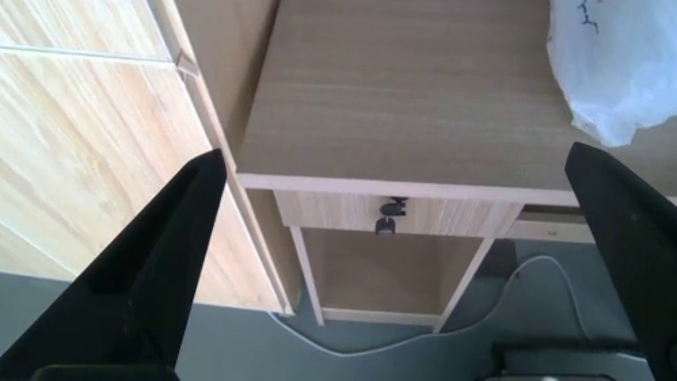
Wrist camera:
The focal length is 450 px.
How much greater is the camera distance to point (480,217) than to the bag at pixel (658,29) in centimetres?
approx. 16.7 centimetres
